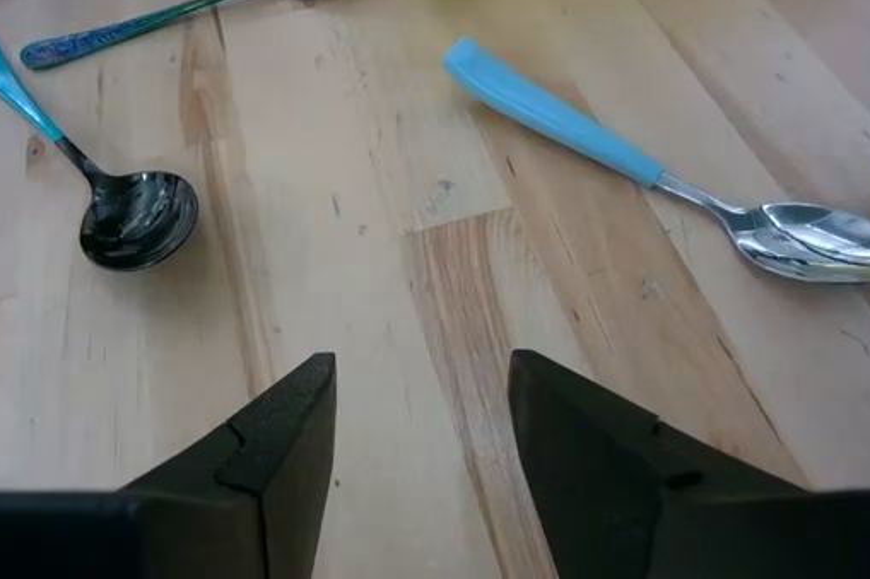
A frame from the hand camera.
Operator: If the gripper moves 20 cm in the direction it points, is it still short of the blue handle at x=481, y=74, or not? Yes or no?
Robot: No.
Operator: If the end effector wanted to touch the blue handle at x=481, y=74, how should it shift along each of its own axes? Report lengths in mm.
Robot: 29 mm to the right, 56 mm up and 119 mm forward.
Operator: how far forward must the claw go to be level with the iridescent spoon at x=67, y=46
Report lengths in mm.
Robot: 170 mm.
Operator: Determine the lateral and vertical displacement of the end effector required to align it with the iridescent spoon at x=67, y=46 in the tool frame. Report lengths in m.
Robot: 0.149 m to the left and 0.069 m up.
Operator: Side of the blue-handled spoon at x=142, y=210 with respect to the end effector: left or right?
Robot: Left.
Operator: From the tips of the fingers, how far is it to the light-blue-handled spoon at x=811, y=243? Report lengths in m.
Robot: 0.132 m.
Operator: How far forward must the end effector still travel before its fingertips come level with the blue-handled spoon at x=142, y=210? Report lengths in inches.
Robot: 3.3 in.
